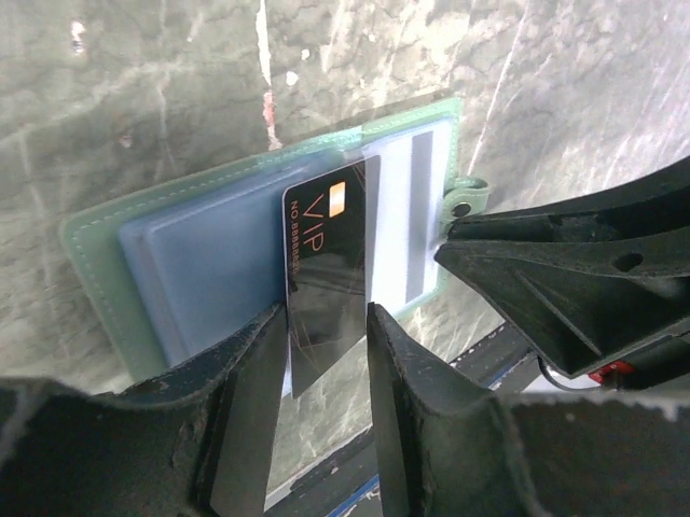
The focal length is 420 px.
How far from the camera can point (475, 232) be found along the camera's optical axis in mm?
202

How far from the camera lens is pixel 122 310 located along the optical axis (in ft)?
0.42

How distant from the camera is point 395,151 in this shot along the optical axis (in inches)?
6.66

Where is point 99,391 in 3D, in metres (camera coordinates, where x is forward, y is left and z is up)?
(0.133, 0.078, -0.041)

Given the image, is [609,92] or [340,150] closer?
[340,150]

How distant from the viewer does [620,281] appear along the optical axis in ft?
0.52

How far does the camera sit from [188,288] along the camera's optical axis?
0.13 m

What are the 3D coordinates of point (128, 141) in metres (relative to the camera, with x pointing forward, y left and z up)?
(0.110, 0.057, 0.032)

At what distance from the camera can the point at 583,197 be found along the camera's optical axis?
0.590ft

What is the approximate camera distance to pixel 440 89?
181 mm

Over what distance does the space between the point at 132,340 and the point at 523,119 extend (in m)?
0.22

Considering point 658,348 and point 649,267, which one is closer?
point 649,267

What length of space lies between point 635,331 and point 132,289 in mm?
178

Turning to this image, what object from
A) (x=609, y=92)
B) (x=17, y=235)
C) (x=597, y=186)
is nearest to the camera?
(x=17, y=235)

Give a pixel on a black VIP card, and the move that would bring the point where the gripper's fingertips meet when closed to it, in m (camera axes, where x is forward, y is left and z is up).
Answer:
(329, 280), offset (0.014, 0.007, 0.011)

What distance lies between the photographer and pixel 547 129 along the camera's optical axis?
257mm

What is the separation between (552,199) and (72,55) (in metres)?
0.30

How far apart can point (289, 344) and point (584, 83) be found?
250 mm
